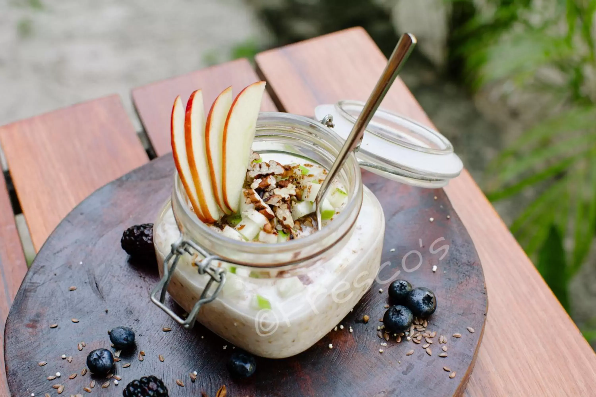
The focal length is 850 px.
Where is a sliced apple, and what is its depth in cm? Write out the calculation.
Pixel: (199, 156)
Endpoints: (191, 93), (209, 222)
Size in the image = sqrt((209 - 191)**2 + (222 - 93)**2) = 130 px
True size ~ 6.2 cm
Depth = focal length * true size / size in the image = 850 * 6.2 / 130 = 40.5 cm
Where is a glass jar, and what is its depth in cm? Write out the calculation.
Pixel: (281, 271)
Endpoints: (189, 325), (359, 177)
Size in the image = sqrt((359 - 189)**2 + (325 - 177)**2) = 225 px
True size ~ 10.9 cm
Depth = focal length * true size / size in the image = 850 * 10.9 / 225 = 41.2 cm
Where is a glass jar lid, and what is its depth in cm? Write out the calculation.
Pixel: (397, 145)
Endpoints: (317, 107), (458, 175)
Size in the image = sqrt((458 - 317)**2 + (175 - 107)**2) = 157 px
True size ~ 8.6 cm
Depth = focal length * true size / size in the image = 850 * 8.6 / 157 = 46.6 cm
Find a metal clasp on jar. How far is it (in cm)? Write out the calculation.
Pixel: (202, 270)
Endpoints: (175, 320), (200, 247)
Size in the image = sqrt((200 - 175)**2 + (320 - 247)**2) = 77 px
True size ~ 3.5 cm
Depth = focal length * true size / size in the image = 850 * 3.5 / 77 = 38.6 cm
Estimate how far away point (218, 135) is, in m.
0.413
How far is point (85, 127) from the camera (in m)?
0.580
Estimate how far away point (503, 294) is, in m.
0.502
